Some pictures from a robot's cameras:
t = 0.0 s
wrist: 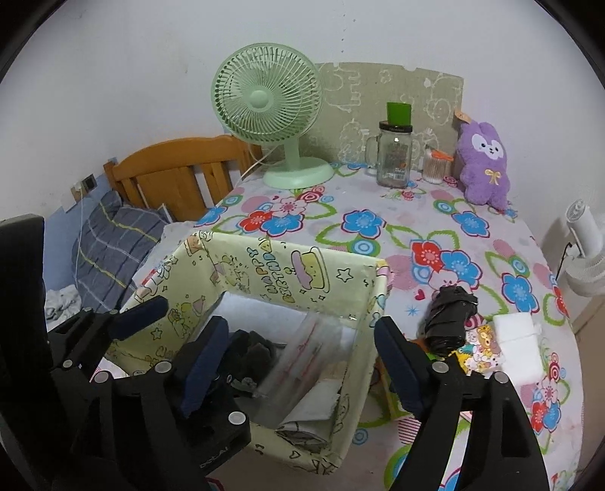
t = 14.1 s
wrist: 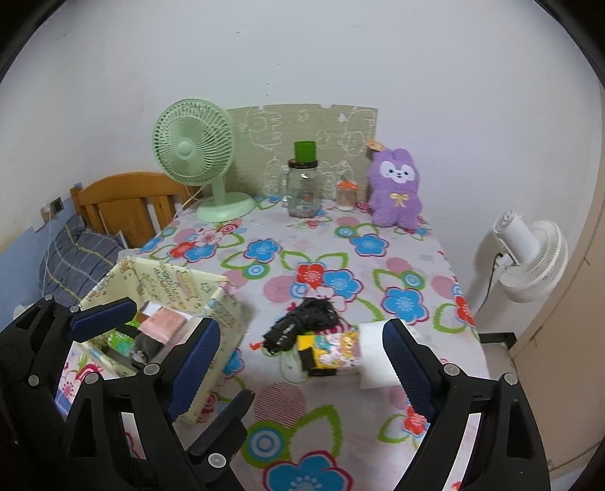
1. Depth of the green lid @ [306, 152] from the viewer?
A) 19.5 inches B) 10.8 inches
A) 19.5 inches
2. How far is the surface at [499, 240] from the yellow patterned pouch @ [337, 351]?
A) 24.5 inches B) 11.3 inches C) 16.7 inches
A) 24.5 inches
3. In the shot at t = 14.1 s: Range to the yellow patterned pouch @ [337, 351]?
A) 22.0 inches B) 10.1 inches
B) 10.1 inches
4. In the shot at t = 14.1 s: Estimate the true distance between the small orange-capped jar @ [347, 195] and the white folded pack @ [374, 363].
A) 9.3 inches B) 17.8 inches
B) 17.8 inches
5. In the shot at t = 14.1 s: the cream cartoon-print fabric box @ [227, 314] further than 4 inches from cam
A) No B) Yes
B) Yes
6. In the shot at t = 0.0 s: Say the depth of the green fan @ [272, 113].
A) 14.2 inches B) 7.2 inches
A) 14.2 inches
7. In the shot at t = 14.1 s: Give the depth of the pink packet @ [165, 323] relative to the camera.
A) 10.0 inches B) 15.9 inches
A) 10.0 inches
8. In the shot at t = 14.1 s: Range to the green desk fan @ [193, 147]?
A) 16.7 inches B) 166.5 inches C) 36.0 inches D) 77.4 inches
A) 16.7 inches
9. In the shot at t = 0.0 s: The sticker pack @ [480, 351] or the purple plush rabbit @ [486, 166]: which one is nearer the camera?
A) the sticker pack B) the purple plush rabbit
A) the sticker pack
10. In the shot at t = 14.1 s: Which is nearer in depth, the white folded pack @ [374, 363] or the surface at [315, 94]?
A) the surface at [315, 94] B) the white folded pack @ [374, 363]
B) the white folded pack @ [374, 363]
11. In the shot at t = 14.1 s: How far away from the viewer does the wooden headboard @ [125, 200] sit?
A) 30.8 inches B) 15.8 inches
A) 30.8 inches
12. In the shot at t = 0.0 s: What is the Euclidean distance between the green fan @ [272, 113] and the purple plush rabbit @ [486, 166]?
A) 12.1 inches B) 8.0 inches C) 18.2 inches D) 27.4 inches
C) 18.2 inches
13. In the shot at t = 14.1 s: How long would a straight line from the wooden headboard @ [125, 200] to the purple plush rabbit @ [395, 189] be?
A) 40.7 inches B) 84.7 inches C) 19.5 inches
A) 40.7 inches
